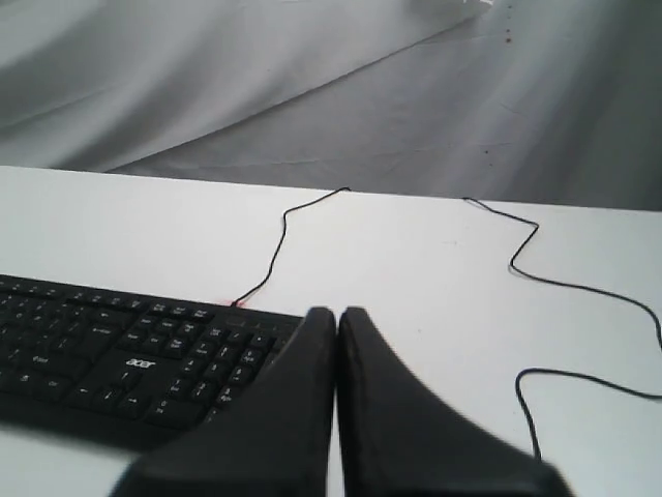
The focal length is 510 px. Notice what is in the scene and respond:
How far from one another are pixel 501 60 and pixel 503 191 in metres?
0.303

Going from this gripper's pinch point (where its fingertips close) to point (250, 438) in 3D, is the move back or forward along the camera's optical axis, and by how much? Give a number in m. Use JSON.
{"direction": "back", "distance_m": 0.058}

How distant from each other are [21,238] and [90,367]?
313 mm

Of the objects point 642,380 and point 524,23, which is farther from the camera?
point 524,23

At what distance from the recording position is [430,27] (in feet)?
3.622

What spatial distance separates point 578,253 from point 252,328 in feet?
1.195

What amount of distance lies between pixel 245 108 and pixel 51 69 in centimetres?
46.1

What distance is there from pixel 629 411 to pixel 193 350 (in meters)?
0.316

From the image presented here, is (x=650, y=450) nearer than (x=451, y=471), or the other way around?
(x=451, y=471)

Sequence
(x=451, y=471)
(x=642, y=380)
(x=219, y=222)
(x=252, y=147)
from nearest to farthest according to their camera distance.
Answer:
1. (x=451, y=471)
2. (x=642, y=380)
3. (x=219, y=222)
4. (x=252, y=147)

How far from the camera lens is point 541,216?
63.7 centimetres

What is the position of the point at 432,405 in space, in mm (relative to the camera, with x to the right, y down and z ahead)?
(15, 26, 75)

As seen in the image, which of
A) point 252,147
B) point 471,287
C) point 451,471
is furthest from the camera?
point 252,147

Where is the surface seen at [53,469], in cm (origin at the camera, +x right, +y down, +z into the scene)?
(-17.6, 15.3, 32.7)

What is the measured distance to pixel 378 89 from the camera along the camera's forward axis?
3.859ft

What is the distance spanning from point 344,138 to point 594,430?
0.967m

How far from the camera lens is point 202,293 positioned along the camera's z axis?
500 mm

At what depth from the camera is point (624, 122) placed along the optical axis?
3.731 ft

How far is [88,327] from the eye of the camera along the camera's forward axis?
418 mm

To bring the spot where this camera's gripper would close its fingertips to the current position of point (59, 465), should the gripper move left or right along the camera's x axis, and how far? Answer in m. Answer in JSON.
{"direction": "left", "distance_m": 0.175}

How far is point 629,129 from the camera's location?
44.94 inches

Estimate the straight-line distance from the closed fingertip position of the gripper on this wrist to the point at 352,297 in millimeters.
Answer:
371

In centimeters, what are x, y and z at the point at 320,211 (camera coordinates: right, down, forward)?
(-1.3, -2.1, 66.2)

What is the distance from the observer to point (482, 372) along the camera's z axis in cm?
39.6

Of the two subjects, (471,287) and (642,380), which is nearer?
(642,380)

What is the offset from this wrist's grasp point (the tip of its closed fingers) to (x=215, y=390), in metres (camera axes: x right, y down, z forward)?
(-0.081, 0.078, 0.233)

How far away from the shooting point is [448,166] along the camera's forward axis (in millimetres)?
1230
